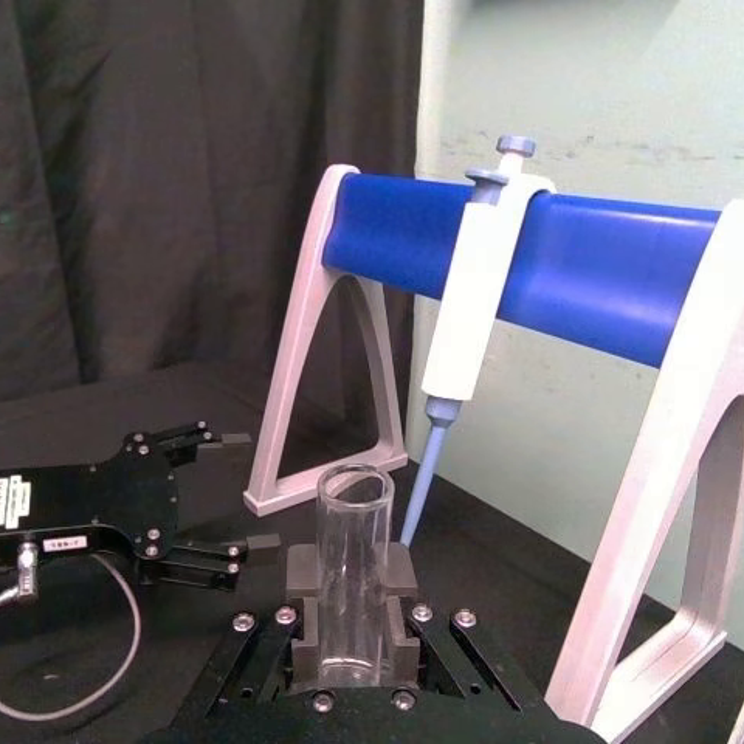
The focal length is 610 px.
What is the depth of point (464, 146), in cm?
80.8
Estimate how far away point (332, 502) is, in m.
0.140
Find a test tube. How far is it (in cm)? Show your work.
Location: (355, 492)
Edges: (318, 574), (385, 576)
Span in the image = sqrt((385 - 318)^2 + (576 - 574)^2) = 67 px
Actual span ≈ 1.6 cm
Distance = focal length * actual span / span in the image = 610 * 1.6 / 67 = 14.6 cm
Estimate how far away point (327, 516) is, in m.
0.141
